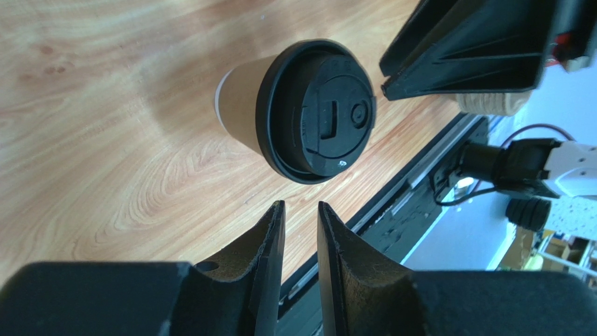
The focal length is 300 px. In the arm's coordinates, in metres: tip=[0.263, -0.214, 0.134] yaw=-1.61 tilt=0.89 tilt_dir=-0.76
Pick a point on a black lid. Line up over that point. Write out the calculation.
Black lid: pixel (319, 112)
Going straight down, the gripper lands at: (204, 163)
Gap right in the picture ≈ 0.025 m
Gap up in the picture ≈ 0.045 m
Picture right, in the arm's axes = (cos(yaw), sin(yaw)) = (cos(-1.61), sin(-1.61)) = (-0.039, -0.999)
Picture up, in the arm's axes = (-sin(yaw), cos(yaw)) = (0.999, -0.039)
Move = gap right * picture right + gap up * picture up = 0.025 * (-0.039, -0.999) + 0.045 * (0.999, -0.039) = (0.044, -0.027) m
Target = tip + move = (0.263, -0.214) + (0.044, -0.027) = (0.307, -0.241) m
Distance to move = sqrt(0.044^2 + (-0.027)^2) = 0.052 m
Lined up before the move (within 0.02 m)? 0.052 >= 0.02, so no
